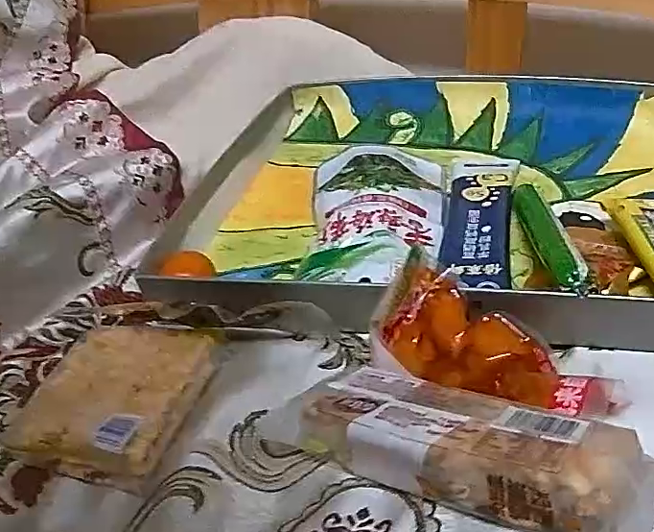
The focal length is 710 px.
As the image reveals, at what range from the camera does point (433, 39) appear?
0.593 meters

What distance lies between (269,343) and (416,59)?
34.4 cm

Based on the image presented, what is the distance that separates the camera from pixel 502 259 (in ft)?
1.212

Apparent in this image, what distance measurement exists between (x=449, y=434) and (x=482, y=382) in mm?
53

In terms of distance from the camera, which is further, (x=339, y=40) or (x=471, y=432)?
(x=339, y=40)

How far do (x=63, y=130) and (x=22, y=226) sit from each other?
4.36 inches

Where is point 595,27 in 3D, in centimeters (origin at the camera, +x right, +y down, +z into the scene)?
(20.6, -20.1, 53.2)

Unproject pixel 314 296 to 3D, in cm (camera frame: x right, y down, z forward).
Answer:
(-0.6, 1.5, 35.7)

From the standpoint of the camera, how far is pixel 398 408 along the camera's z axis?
261mm

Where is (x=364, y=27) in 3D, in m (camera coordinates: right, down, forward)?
(0.027, -0.212, 0.612)

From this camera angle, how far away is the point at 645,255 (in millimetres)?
341

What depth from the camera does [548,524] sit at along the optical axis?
20.6cm

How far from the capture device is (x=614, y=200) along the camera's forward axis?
0.386 metres

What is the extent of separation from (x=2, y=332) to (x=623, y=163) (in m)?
0.408

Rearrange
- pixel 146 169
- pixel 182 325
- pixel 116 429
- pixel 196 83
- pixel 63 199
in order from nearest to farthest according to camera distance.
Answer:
1. pixel 116 429
2. pixel 182 325
3. pixel 63 199
4. pixel 146 169
5. pixel 196 83

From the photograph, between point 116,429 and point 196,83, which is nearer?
point 116,429

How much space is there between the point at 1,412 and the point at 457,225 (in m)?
0.268

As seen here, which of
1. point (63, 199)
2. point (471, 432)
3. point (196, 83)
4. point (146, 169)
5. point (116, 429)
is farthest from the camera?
point (196, 83)

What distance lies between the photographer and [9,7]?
0.564m

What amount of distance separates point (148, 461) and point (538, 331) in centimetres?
18.4

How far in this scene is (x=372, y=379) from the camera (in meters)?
0.284

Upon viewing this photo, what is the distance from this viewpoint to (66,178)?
46.3 centimetres

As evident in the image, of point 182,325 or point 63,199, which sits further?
point 63,199
